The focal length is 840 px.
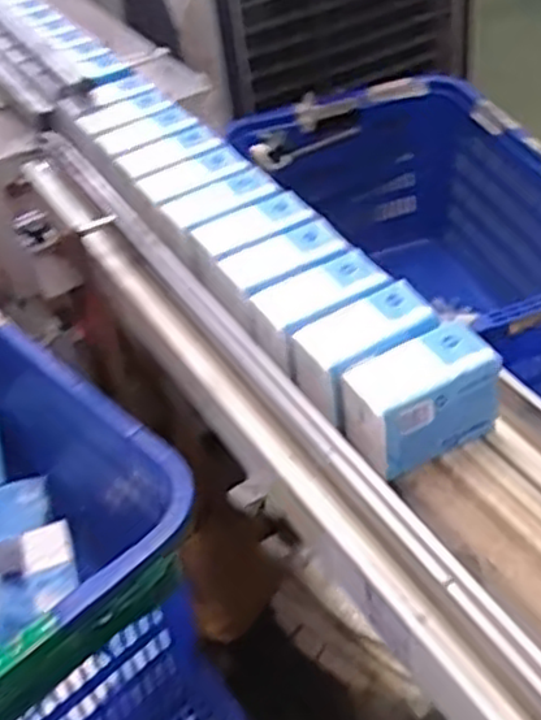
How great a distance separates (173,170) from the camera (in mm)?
974

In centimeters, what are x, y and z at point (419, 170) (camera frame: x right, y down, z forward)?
(31.1, -39.5, 172.5)

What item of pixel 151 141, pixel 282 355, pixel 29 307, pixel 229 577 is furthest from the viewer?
pixel 29 307

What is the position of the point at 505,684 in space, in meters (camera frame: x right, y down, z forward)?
(0.163, 0.224, 0.592)

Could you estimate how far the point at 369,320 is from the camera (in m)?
0.74

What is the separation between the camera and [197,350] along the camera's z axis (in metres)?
0.86

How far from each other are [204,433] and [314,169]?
2.723 ft

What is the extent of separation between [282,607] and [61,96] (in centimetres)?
83.7

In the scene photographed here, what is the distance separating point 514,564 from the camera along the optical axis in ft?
2.13

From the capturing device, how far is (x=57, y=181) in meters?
1.20

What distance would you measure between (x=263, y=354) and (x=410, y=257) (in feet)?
3.58

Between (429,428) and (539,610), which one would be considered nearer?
(539,610)

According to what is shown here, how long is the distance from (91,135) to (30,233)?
18.6 cm

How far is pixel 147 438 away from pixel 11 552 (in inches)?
15.55

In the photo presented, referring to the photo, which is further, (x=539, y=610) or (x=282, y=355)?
(x=282, y=355)

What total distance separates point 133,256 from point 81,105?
0.25 m

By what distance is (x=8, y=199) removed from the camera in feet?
4.04

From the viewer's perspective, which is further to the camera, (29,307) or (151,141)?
(29,307)

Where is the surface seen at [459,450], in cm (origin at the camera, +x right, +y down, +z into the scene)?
(16.5, 7.8, 73.3)

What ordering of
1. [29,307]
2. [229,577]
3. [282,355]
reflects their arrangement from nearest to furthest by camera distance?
[282,355], [229,577], [29,307]

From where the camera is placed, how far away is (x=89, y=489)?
134.2 cm

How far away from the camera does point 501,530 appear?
0.68 m

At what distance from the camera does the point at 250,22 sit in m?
1.52
